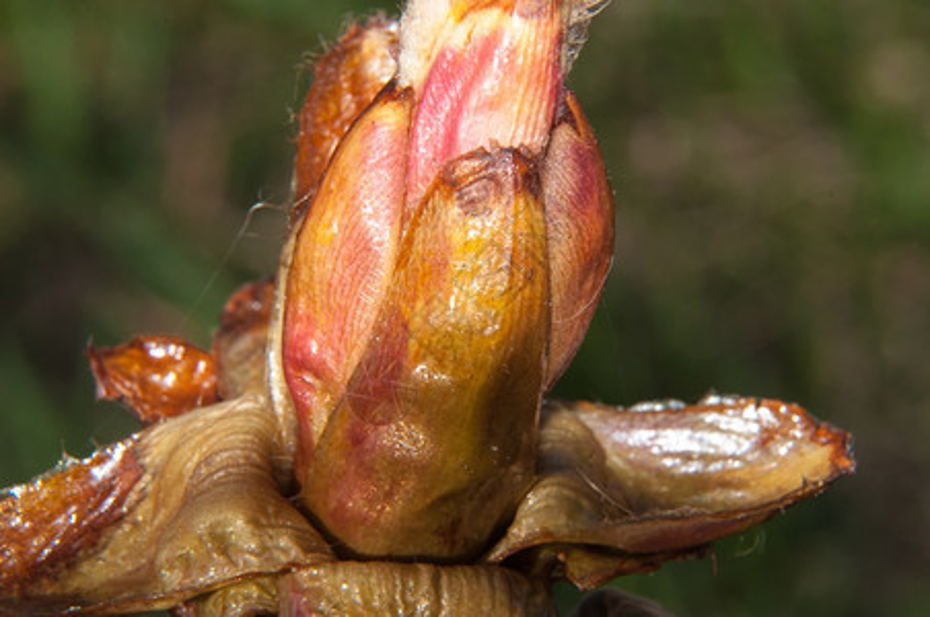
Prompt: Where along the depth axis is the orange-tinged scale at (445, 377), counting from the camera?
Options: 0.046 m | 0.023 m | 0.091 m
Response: 0.091 m

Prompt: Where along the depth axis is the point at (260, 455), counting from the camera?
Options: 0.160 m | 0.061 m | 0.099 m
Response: 0.099 m

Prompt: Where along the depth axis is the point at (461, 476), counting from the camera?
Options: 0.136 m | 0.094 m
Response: 0.094 m

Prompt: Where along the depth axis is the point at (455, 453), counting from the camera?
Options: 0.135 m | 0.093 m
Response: 0.093 m

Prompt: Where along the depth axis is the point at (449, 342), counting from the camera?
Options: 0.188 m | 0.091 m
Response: 0.091 m

